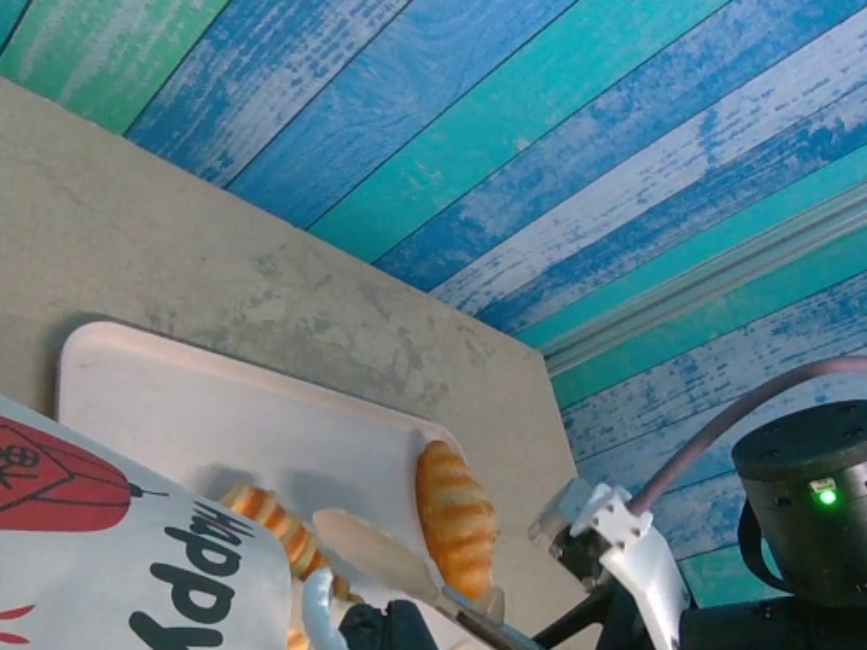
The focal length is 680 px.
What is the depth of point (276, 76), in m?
0.50
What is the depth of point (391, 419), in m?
0.59
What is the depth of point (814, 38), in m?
0.56
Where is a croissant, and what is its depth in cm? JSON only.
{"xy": [455, 510], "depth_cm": 54.6}
